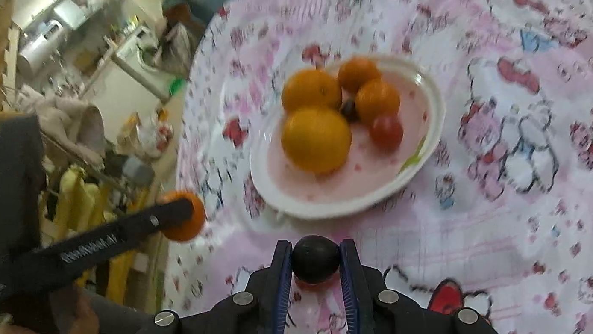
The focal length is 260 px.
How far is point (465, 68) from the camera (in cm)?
20.6
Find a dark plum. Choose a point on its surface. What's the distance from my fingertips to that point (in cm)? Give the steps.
Where the fingertips would meet: pixel (317, 254), depth ≈ 12.9 cm
Dark plum: pixel (316, 258), depth ≈ 11.0 cm
Forward = object depth − fingertip depth = 11.0 − 12.9 = -1.9 cm
Right of the fingertips ≈ -0.1 cm
Down from the fingertips ≈ -0.3 cm
Total distance = √(forward² + right² + down²) = √((-1.9)² + (-0.1)² + (-0.3)²) = 1.9 cm
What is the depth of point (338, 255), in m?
0.12
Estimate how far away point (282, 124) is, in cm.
29.2
